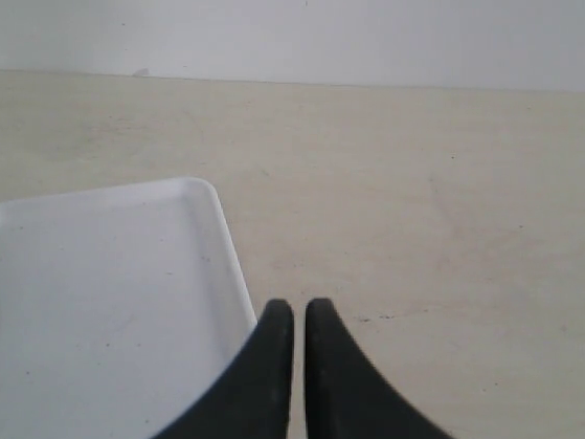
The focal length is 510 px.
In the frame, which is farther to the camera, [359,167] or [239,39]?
[239,39]

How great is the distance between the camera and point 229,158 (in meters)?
0.517

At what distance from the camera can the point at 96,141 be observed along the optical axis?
1.759 ft

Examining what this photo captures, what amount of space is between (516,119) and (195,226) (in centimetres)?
40.8

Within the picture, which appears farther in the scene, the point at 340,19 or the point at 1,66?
the point at 1,66

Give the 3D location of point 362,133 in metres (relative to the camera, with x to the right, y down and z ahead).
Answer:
(0.078, -0.095, 0.567)

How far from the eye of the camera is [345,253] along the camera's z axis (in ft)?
1.338

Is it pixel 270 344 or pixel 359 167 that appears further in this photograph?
pixel 359 167

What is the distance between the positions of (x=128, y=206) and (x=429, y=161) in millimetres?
294

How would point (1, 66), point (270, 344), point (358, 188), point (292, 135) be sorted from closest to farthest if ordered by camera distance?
point (270, 344) → point (358, 188) → point (292, 135) → point (1, 66)

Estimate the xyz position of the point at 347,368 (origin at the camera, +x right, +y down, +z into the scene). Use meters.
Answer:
(0.009, 0.025, 0.087)

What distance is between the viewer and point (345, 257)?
40.3cm

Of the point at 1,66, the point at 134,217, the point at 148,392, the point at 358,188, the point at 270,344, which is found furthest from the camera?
the point at 1,66

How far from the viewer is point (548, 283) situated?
15.21 inches

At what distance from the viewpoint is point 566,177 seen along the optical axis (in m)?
0.505

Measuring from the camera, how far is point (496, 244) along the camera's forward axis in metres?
0.420

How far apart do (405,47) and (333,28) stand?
9.4 centimetres

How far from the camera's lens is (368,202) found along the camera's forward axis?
0.462 meters

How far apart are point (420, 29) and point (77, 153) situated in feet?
1.366

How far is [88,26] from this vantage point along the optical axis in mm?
634

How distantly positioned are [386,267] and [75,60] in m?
0.501

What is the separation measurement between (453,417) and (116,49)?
57.4 centimetres

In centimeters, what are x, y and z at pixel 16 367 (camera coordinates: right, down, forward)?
(-16.5, 8.8, 32.1)
